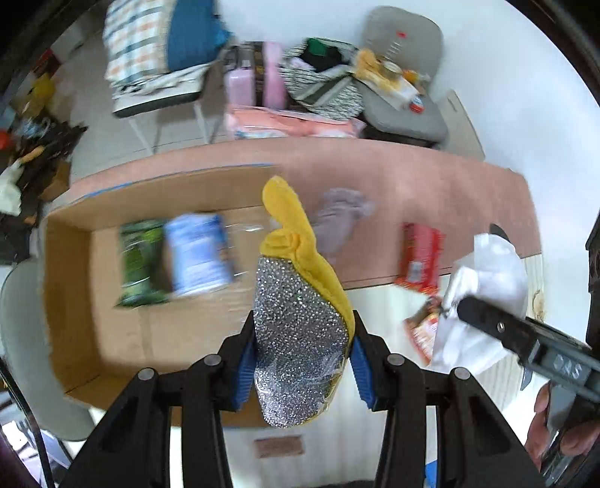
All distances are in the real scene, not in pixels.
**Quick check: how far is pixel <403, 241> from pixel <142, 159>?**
45.6cm

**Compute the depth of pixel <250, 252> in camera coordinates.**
30.0cm

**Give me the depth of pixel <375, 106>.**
73.3cm

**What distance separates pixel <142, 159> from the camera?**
29.4cm

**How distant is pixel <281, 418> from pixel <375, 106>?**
97.2cm

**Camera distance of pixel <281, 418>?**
10.2cm

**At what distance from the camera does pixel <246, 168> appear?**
20.7cm

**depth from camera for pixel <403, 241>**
34.2cm

